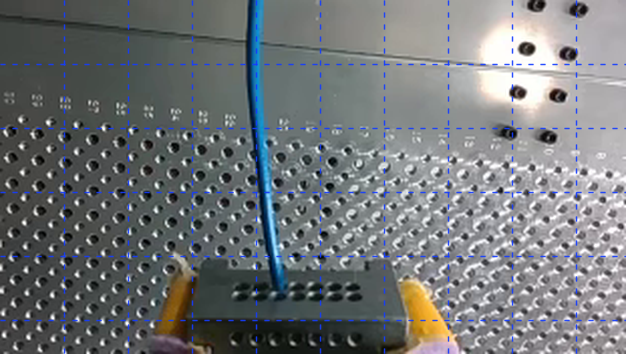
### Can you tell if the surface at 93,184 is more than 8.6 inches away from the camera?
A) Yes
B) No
A)

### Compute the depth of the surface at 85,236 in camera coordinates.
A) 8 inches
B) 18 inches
B)

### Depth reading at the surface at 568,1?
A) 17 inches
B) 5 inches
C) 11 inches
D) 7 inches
A)

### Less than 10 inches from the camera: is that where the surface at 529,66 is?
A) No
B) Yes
A)

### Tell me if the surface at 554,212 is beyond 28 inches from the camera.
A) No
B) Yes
A)

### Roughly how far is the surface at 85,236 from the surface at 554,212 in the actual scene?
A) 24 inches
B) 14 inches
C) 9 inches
B)

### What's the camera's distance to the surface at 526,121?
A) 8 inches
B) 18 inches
B)

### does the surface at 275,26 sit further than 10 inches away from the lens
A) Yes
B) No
A)

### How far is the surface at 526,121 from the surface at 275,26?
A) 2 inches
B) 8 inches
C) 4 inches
B)

